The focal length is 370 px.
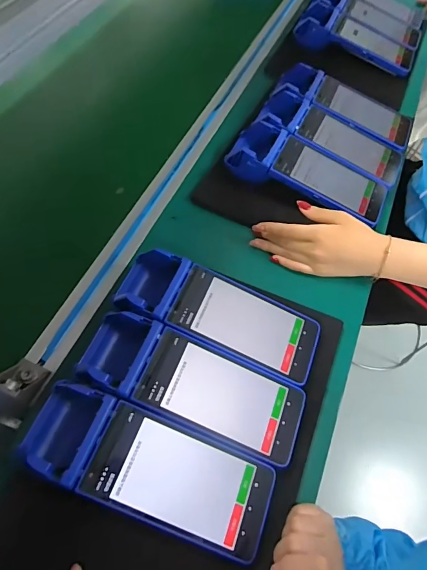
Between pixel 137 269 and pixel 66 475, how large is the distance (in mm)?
222

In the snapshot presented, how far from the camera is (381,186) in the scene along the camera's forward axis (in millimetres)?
532

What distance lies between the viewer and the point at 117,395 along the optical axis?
0.338m

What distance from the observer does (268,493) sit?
0.332 meters

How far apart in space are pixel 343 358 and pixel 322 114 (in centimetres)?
36.8

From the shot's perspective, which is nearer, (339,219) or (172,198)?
(339,219)

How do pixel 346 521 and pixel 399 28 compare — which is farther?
pixel 399 28

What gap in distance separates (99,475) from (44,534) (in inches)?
3.10

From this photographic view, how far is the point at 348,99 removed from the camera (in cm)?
60.3

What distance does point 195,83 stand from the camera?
766 millimetres

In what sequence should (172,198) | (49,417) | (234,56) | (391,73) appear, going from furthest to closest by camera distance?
(234,56) → (391,73) → (172,198) → (49,417)

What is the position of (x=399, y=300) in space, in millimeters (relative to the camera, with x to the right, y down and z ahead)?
(364, 30, 730)

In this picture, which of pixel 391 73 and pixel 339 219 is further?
pixel 391 73

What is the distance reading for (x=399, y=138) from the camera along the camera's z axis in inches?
23.08

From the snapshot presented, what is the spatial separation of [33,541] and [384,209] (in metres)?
0.566

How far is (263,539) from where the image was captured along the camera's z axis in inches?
12.39

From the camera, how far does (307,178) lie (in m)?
0.512

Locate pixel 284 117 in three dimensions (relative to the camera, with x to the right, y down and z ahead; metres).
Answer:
(0.109, -0.257, 0.573)

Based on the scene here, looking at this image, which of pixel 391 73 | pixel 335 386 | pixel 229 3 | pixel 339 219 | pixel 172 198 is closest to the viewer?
pixel 335 386

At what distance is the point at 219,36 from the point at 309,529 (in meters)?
0.951

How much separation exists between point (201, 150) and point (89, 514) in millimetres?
493

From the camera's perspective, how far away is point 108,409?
332mm

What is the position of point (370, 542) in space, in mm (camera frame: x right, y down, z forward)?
(147, 241, 348)
